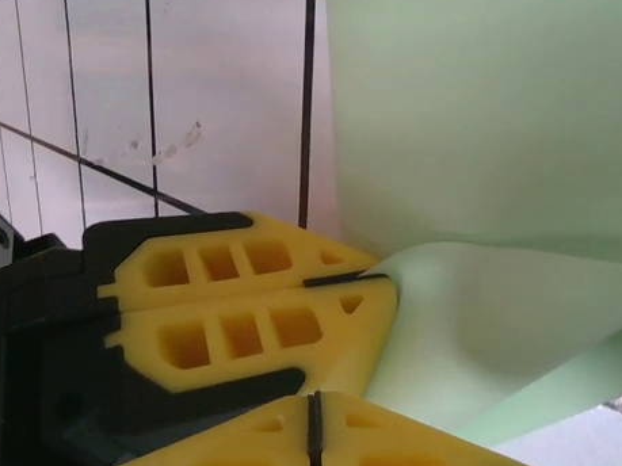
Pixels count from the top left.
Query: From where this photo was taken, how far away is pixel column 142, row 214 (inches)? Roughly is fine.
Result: Around 10 in
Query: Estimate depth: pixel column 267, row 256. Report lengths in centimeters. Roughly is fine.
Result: Around 13 cm
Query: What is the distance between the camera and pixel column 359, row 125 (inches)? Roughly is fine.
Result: Around 5 in
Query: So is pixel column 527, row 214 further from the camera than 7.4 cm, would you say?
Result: Yes
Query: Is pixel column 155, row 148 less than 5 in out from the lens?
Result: No
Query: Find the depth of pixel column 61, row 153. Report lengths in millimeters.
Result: Around 327 mm
